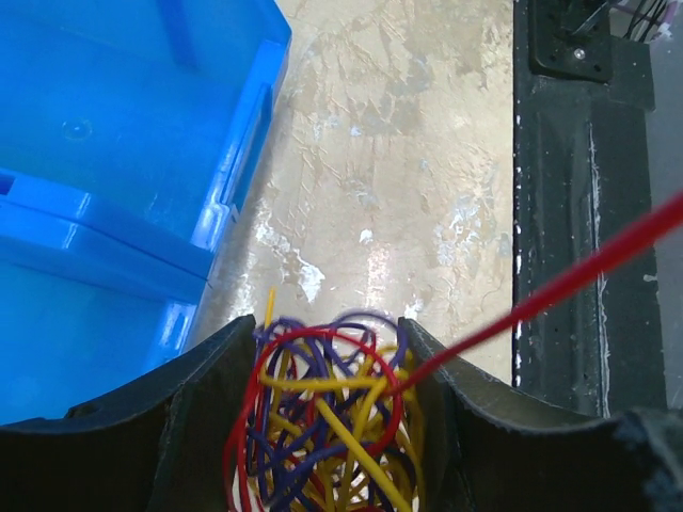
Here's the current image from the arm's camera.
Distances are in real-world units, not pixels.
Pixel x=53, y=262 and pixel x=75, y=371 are 8 centimetres apart.
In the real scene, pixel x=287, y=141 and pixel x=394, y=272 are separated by 11 centimetres, point to point.
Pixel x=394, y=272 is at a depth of 28 centimetres.
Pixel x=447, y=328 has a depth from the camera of 27 centimetres.
